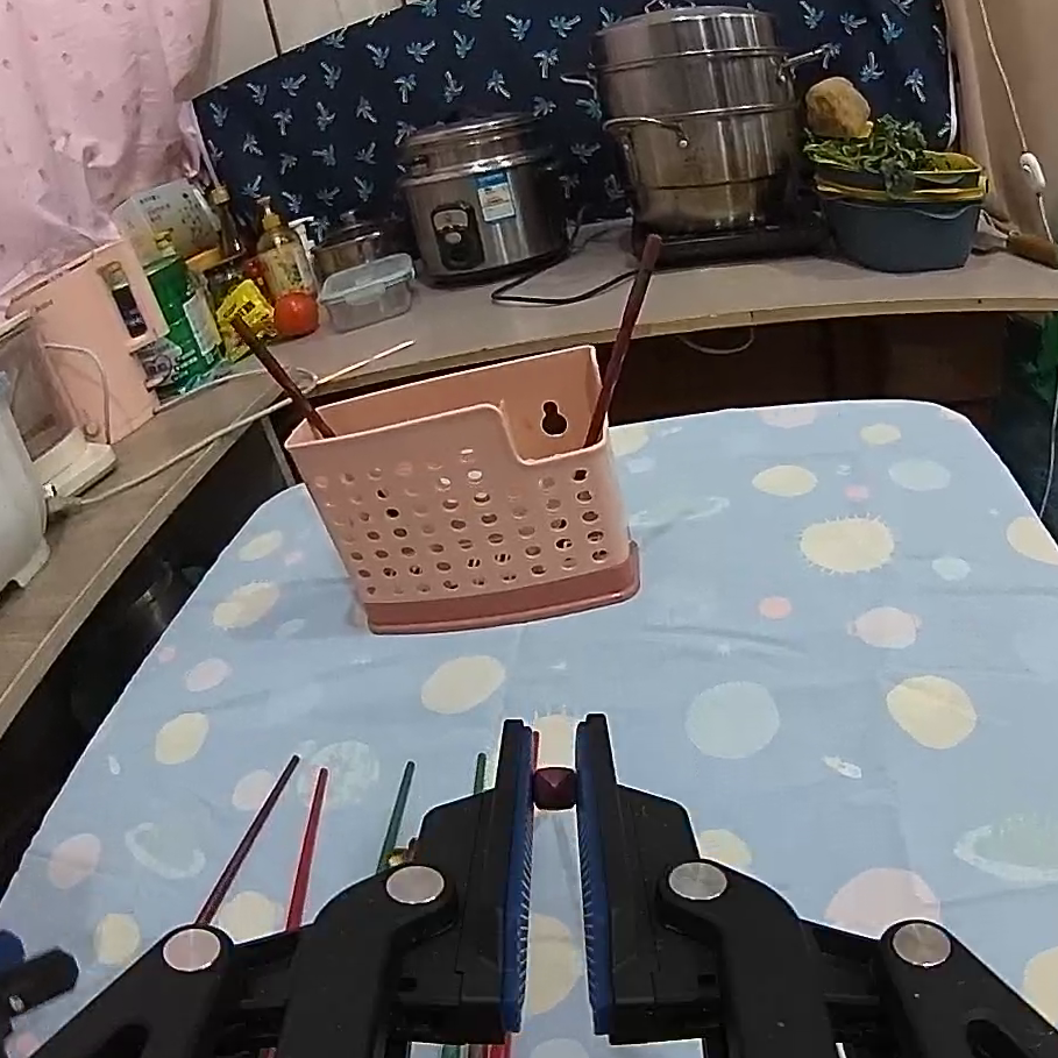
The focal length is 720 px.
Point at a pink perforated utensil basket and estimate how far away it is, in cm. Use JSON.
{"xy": [464, 501], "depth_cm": 40.8}
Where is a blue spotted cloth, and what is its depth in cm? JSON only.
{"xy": [890, 710], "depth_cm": 32.8}
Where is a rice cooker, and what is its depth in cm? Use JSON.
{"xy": [483, 196], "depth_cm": 96.4}
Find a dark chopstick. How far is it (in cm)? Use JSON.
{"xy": [652, 242], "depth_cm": 37.7}
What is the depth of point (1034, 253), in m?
0.781
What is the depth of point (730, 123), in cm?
79.6
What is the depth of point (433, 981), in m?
0.065
